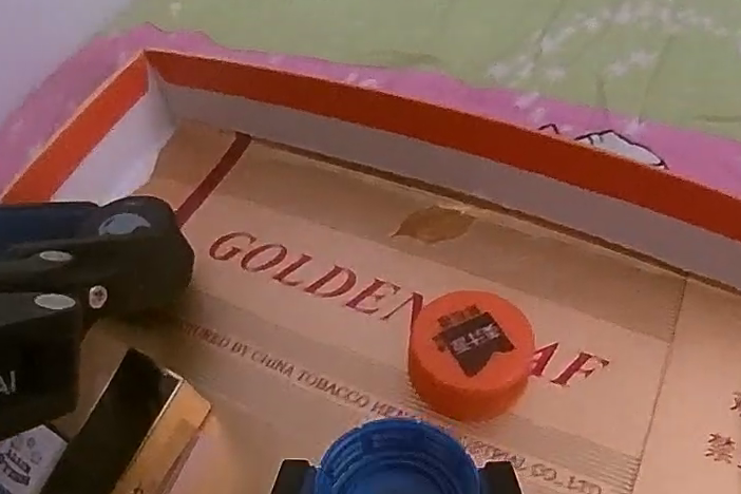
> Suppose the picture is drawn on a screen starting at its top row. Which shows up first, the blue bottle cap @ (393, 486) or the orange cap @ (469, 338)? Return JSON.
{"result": "the orange cap"}
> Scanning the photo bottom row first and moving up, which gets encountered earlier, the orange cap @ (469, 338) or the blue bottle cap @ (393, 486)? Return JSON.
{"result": "the blue bottle cap"}
